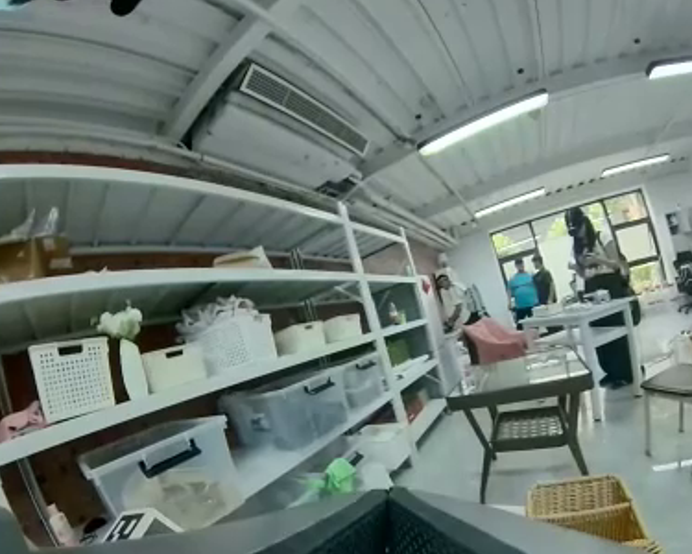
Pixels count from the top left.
> Can you tell how far the basket near 593,510 is from the camera?
0.5 ft
> Give me the depth of the point at 137,335.
4.2 ft
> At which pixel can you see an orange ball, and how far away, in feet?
I'd need a view that shows the orange ball, and this one doesn't.
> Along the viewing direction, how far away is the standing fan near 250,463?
I can't tell, because I don't see any standing fan.
